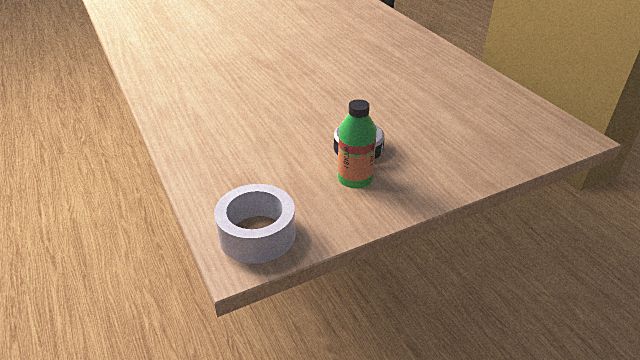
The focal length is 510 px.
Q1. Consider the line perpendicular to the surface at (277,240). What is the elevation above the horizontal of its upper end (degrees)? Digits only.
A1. 0

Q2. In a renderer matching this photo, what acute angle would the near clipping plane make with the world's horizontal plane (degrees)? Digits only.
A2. 51

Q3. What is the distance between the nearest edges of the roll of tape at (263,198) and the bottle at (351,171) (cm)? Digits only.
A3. 11.1

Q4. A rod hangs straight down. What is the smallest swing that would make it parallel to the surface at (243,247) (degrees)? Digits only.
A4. 0

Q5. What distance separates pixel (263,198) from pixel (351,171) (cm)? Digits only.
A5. 14.4

